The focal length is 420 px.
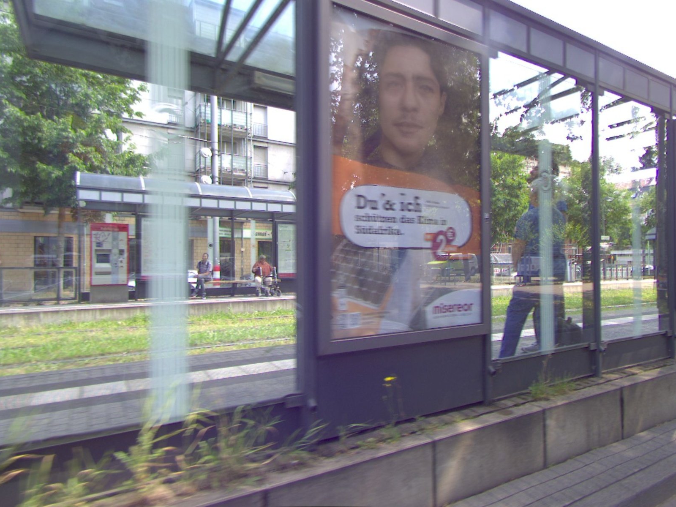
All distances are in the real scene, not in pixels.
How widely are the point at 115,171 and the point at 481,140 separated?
1932cm

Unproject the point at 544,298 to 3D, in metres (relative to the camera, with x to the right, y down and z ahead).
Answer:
(1.64, 0.34, 3.34)

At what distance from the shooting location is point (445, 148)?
2674 millimetres

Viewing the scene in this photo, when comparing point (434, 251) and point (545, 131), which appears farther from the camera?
point (545, 131)

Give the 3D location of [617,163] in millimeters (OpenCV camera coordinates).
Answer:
(4815, -1493, 7316)

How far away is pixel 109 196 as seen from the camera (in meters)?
9.71

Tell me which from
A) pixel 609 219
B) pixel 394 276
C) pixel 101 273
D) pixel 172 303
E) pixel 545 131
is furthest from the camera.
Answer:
pixel 609 219

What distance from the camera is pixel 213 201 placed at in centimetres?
1090

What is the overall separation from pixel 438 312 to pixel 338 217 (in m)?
0.93

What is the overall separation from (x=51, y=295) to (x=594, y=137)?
12.0 metres

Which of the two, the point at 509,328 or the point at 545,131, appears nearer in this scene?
the point at 545,131

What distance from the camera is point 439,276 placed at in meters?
2.68

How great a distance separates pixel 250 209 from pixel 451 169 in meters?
11.2

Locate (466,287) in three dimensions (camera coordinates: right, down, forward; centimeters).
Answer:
(86, 22, 279)

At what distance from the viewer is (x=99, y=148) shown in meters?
18.6

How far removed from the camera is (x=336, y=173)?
2.25 meters

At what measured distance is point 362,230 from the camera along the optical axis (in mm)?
2365

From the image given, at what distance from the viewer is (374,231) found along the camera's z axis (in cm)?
241

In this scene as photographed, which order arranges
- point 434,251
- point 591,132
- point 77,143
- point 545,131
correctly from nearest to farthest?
1. point 434,251
2. point 545,131
3. point 591,132
4. point 77,143

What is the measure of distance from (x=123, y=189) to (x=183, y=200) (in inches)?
361

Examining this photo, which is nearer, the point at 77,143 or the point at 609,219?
the point at 77,143

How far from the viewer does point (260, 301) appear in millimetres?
10967

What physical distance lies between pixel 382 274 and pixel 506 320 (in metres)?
1.74
